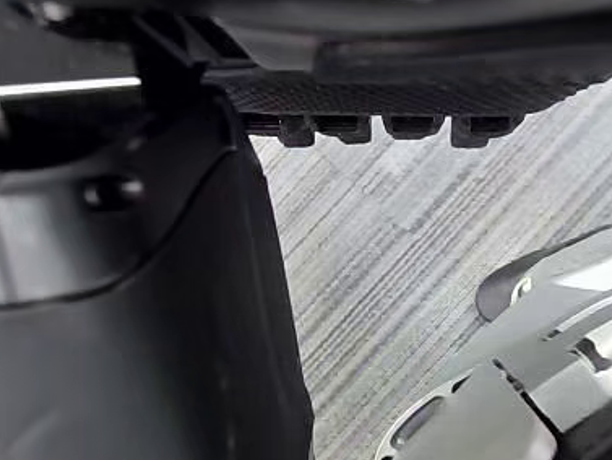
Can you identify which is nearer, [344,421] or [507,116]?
[507,116]

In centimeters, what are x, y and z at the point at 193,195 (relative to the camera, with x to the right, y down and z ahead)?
(-1.2, -0.4, 5.4)

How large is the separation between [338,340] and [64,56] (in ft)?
1.985

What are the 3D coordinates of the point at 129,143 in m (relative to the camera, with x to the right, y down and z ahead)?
(-0.017, -0.008, 0.048)

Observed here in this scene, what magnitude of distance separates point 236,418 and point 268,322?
0.015 meters

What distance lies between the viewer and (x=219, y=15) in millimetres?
51

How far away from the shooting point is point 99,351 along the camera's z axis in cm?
4.7

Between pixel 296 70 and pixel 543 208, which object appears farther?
pixel 543 208

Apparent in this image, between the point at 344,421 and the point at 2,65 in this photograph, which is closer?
the point at 2,65

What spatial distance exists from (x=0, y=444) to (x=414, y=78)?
62 mm

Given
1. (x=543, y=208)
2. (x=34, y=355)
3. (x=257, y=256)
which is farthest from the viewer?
(x=543, y=208)

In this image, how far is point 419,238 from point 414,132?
540 mm

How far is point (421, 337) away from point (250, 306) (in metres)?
0.562

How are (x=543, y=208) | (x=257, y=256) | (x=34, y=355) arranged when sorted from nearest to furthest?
(x=34, y=355)
(x=257, y=256)
(x=543, y=208)

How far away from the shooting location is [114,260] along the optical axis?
4.6 cm

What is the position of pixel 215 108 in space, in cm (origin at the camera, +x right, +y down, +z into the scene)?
(-1.1, -1.5, 6.2)

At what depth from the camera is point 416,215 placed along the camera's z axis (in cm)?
62.7

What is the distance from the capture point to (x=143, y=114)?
0.050 m

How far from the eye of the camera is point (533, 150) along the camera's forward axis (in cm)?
59.1

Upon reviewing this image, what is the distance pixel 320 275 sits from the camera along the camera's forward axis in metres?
0.656

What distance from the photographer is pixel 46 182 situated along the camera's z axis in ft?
0.142

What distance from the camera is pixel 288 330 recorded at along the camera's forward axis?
0.259 ft

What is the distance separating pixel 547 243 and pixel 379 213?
210 mm
